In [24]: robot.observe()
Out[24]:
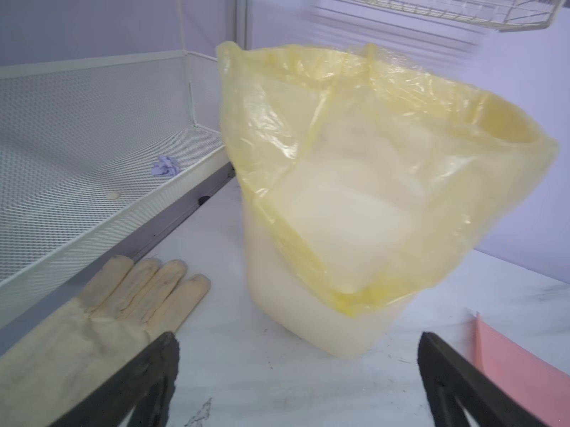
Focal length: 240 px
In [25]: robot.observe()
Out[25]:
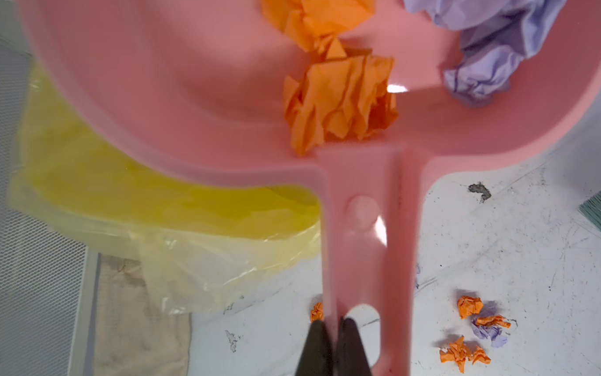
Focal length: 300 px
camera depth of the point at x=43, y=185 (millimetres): 191
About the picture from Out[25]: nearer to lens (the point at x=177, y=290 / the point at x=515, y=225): point at x=177, y=290
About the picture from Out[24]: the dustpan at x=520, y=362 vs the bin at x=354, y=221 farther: dustpan
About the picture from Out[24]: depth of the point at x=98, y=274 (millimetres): 321
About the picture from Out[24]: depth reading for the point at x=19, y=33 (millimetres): 205
